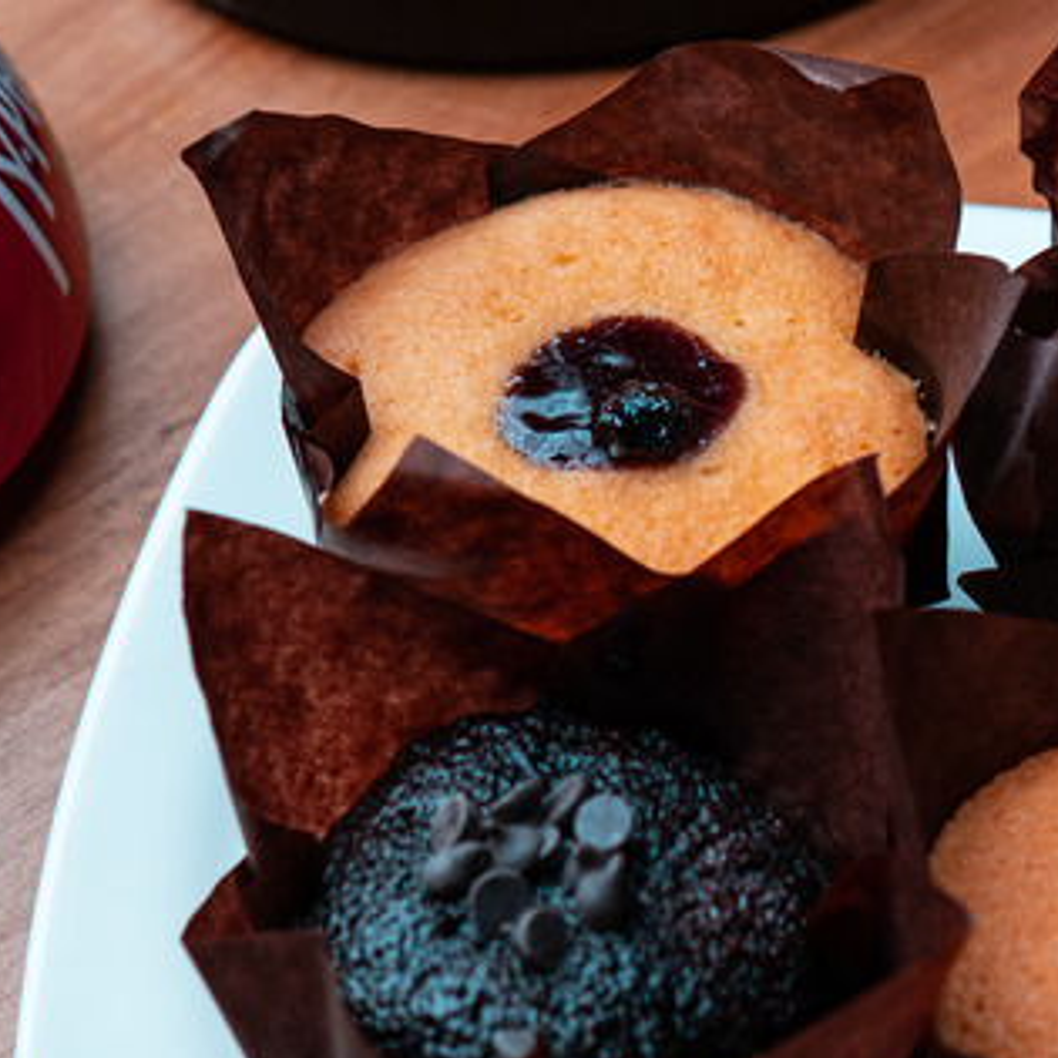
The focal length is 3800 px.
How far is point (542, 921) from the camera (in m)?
0.436
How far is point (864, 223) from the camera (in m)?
0.532
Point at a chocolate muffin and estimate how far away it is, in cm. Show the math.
Location: (569, 908)
Edge pixels: (327, 868), (797, 948)
Span in the image = √((797 − 327)² + (948 − 868)²) = 477 px
Real span ≈ 5.6 cm
Depth = focal length × real span / span in the image = 3800 × 5.6 / 477 = 44.6 cm
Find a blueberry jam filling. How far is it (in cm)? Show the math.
Location: (619, 398)
Edge pixels: (498, 414), (740, 377)
Span in the image = √((740 − 498)² + (414 − 377)²) = 245 px
Real span ≈ 3.3 cm
Depth = focal length × real span / span in the image = 3800 × 3.3 / 245 = 51.2 cm
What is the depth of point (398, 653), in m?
0.477
